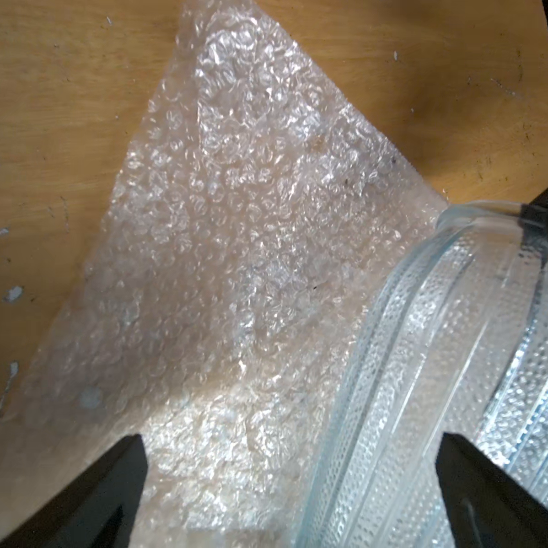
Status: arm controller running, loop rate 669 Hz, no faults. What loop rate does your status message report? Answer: 669 Hz
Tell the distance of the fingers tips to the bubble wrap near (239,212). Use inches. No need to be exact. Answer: 5
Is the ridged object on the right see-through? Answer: Yes, it's clear.
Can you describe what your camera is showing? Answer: A sheet of bubble wrap lies on a brown wooden surface, with a clear, ridged, curved object at the right and dark gripper fingers at the bottom.
